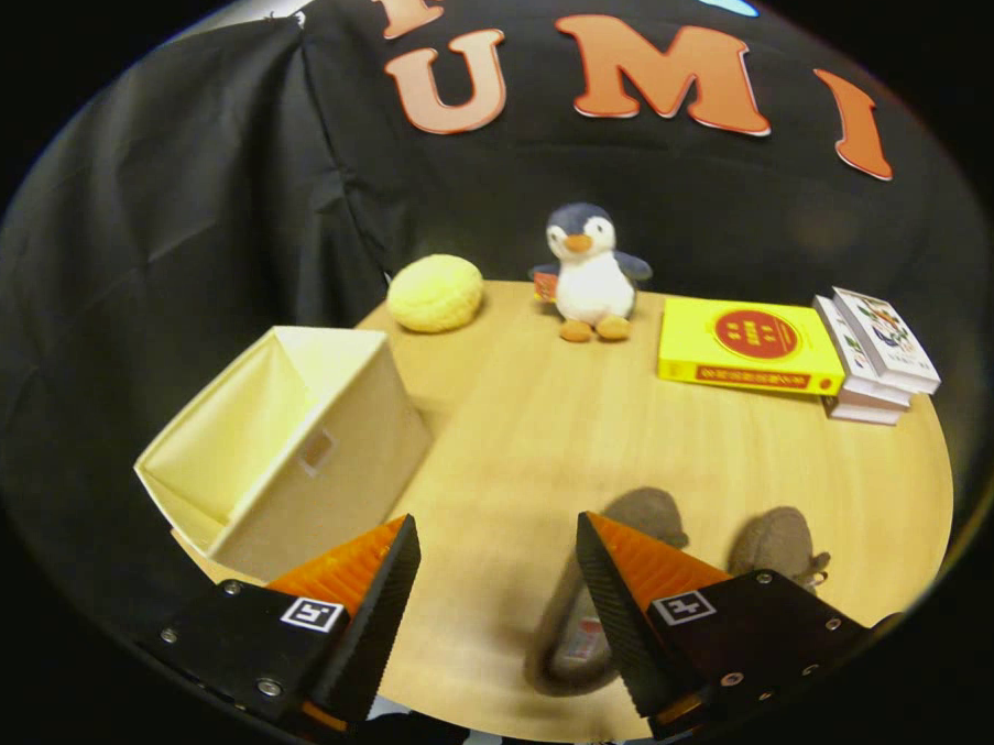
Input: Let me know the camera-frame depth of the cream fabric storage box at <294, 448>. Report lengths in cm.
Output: about 22.1 cm
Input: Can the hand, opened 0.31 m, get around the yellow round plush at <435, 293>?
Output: yes
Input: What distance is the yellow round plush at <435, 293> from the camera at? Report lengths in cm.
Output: about 55.8 cm
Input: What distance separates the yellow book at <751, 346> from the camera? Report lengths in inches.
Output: about 15.3 in
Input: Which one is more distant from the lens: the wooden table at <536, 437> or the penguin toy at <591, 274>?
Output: the penguin toy
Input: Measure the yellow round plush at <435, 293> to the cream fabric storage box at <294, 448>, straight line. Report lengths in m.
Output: about 0.399 m
